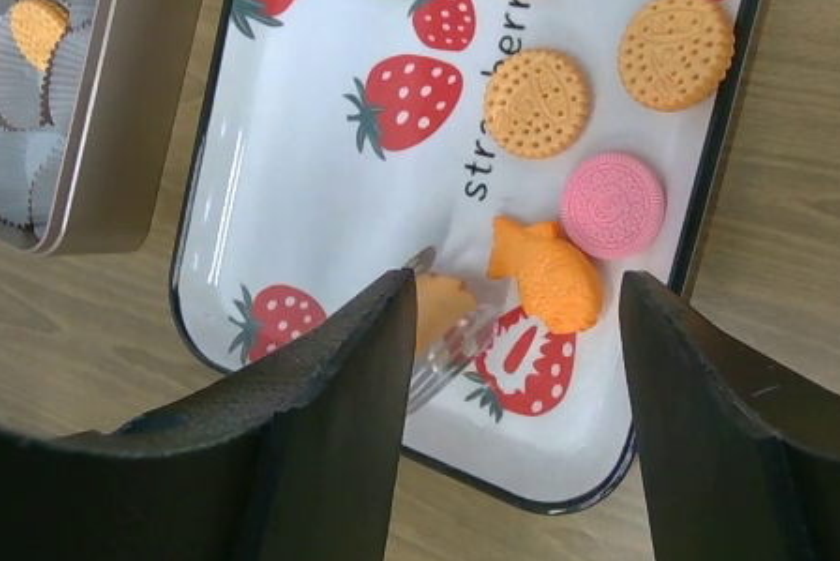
| the pink disc seen at (612, 207) measured width (cm) | 4.3 |
| the white tray seen at (287, 207) camera range (cm) | 37.9 |
| closer one (the pink disc seen at (612, 207), the shallow rectangular box seen at (150, 0)) | pink disc |
